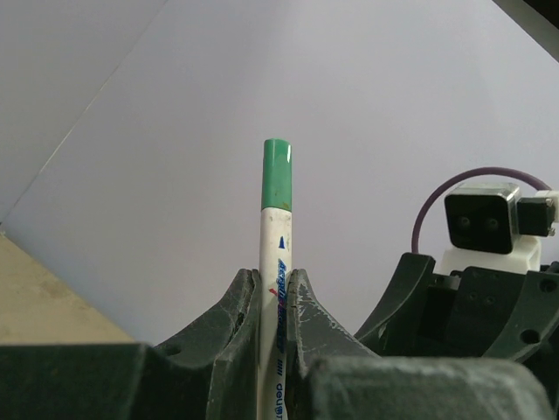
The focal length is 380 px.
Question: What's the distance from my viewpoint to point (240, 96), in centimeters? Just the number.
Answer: 70.5

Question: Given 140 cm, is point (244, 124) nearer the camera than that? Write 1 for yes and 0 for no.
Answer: 1

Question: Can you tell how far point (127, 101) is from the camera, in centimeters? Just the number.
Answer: 72.1

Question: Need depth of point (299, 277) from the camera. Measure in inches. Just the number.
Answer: 5.0

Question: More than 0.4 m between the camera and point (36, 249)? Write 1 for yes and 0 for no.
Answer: 1

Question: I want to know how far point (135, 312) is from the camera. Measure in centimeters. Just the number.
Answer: 71.1

